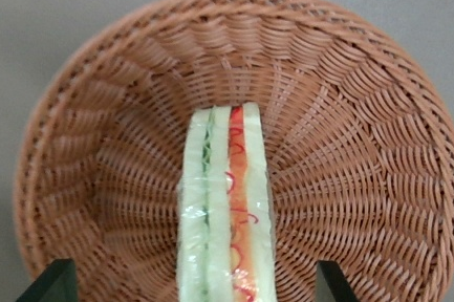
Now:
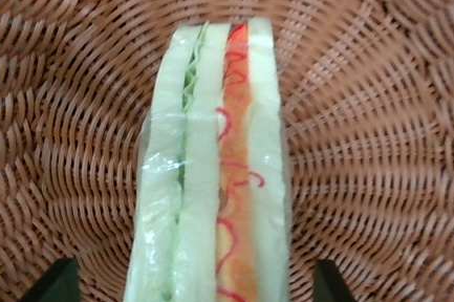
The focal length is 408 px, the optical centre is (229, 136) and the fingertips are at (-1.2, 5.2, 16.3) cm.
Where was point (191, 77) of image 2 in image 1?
[207, 149]
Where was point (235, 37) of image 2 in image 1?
[234, 117]
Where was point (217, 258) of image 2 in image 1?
[231, 269]
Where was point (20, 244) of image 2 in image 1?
[87, 266]
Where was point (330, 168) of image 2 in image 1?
[306, 200]
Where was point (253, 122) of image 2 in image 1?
[249, 180]
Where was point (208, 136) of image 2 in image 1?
[221, 192]
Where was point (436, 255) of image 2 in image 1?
[386, 258]
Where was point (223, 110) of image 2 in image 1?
[230, 174]
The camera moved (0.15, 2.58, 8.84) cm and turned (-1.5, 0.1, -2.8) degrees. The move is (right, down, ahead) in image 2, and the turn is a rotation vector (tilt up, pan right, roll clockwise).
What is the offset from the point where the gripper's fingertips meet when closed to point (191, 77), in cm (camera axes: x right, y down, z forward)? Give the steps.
Match in image 1: (207, 149)
Lens distortion: small
With the camera's turn undone = (207, 149) rotated by (1.5, -0.1, 2.8) degrees = (206, 137)
Shift in y = 137 − 77 = 60 px
Pixels from centre = 137 − 136 = 1 px
Depth = (focal length × move down − pixels from centre × move ahead) / shift = (408 × 2.58 − 1 × 8.84) / 60 = (1052.64 − 8.84) / 60 = 1043.8 / 60 = 17.4 cm
Right of the camera = (x − centre x) × depth / focal length = (191 − 229) × 17.4 / 408 = -1.6 cm
Down from the camera = (y − centre y) × depth / focal length = (77 − 136) × 17.4 / 408 = -2.5 cm
Offset = (right, down, depth) − fingertips = (-1.6, -2.5, 17.4) − (-1.2, 5.2, 16.3) = (-0.4, -7.7, 1.1) cm
Between the fingers? no
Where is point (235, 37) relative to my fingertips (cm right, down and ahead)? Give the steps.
Match in image 1: (234, 117)
Lens distortion: small
With the camera's turn undone = (234, 117) rotated by (1.5, -0.1, 2.8) degrees = (234, 107)
Shift in y = 107 − 37 = 70 px
Pixels from centre = 107 − 136 = -29 px
Depth = (focal length × move down − pixels from centre × move ahead) / shift = (408 × 2.58 − (-29) × 8.84) / 70 = (1052.64 − (-256.36)) / 70 = 1309 / 70 = 18.7 cm
Right of the camera = (x − centre x) × depth / focal length = (235 − 229) × 18.7 / 408 = 0.3 cm
Down from the camera = (y − centre y) × depth / focal length = (37 − 136) × 18.7 / 408 = -4.5 cm
Offset = (right, down, depth) − fingertips = (0.3, -4.5, 18.7) − (-1.2, 5.2, 16.3) = (1.5, -9.7, 2.4) cm
Between the fingers? no
